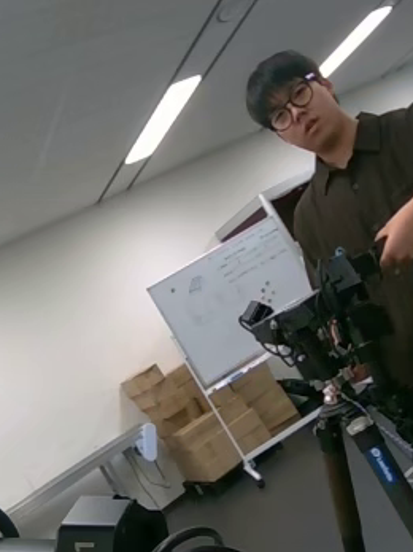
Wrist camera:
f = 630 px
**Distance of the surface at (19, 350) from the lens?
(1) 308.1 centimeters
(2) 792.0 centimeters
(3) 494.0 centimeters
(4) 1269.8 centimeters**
(3)

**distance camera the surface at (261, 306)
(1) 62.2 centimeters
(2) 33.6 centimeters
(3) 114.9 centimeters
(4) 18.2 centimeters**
(3)

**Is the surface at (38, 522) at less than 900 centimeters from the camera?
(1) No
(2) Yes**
(2)

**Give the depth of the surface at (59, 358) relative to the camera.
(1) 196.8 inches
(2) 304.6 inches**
(1)

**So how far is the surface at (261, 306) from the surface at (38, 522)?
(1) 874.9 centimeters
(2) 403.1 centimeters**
(2)

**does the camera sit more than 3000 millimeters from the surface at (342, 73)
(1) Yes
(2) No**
(1)

